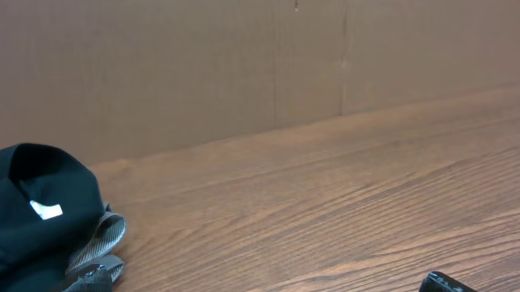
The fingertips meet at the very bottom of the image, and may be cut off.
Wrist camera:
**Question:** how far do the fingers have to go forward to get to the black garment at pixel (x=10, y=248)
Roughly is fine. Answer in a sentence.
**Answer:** The gripper's remaining advance to be level with the black garment at pixel (x=10, y=248) is 10 centimetres.

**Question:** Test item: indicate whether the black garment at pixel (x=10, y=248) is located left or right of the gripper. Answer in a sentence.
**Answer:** Measured against the claw, the black garment at pixel (x=10, y=248) lies left.

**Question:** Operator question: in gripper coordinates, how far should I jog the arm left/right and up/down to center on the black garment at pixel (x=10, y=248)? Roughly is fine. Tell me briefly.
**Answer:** Go 18 centimetres left and 7 centimetres down.

